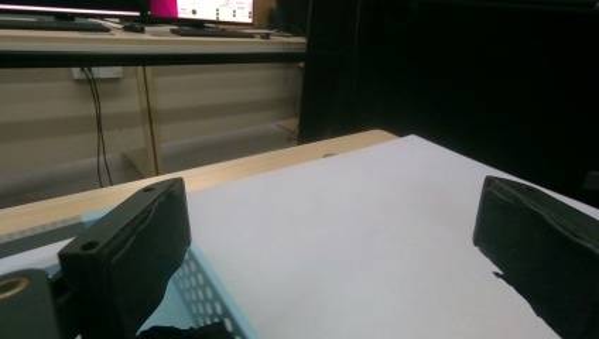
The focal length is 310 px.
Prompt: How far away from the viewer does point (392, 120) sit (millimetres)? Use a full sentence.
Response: Looking through the camera, point (392, 120) is about 1321 mm away.

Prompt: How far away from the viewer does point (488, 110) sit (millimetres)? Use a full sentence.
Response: Looking through the camera, point (488, 110) is about 937 mm away.

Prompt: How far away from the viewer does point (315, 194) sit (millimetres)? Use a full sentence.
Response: Looking through the camera, point (315, 194) is about 477 mm away.

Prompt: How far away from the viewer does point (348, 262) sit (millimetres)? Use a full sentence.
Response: Looking through the camera, point (348, 262) is about 357 mm away.

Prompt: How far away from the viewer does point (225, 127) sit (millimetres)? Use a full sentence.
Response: Looking through the camera, point (225, 127) is about 1688 mm away.

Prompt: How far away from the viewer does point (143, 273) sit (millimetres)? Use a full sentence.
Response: Looking through the camera, point (143, 273) is about 68 mm away.

